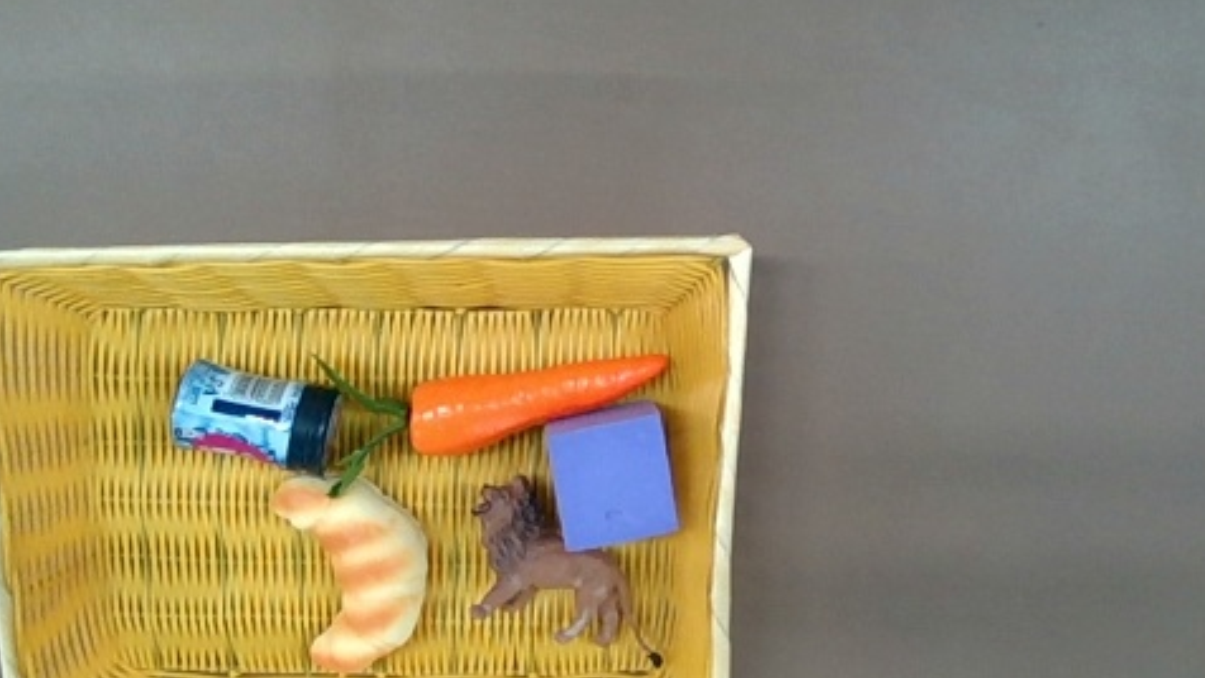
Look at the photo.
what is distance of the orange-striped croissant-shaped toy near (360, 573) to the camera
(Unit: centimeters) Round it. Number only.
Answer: 53
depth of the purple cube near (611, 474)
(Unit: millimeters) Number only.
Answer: 496
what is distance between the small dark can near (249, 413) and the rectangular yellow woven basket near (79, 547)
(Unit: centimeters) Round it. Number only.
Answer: 15
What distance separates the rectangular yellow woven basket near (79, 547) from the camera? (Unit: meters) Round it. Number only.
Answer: 0.55
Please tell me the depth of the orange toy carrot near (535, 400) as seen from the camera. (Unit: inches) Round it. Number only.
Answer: 21
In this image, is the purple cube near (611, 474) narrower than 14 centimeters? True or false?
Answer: True
